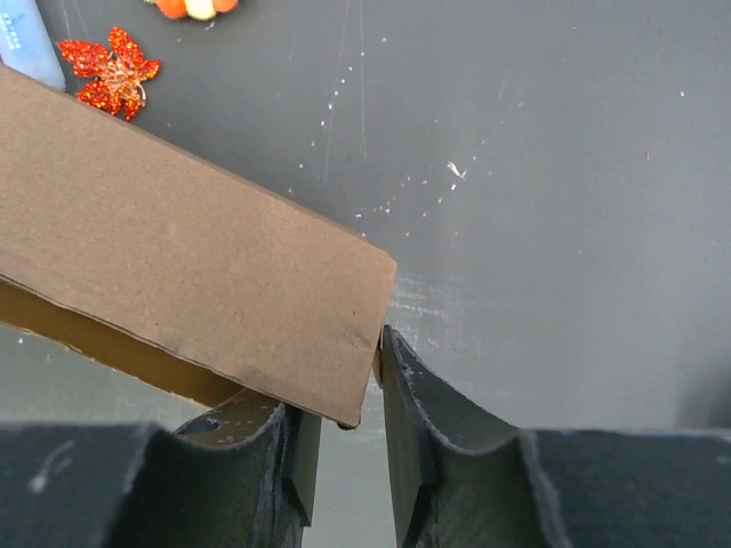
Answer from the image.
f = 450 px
> If the red glitter star were pushed to the right in the image, would it end up nearer the photo's centre? Answer in JSON.
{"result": "yes"}
> After spinning the image a half circle, would the paper box @ (145,257) lie right or left of centre? Answer in JSON.
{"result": "right"}
> Were the red glitter star dragged directly away from the gripper, would it drift left or right in this view? Answer in JSON.
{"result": "left"}
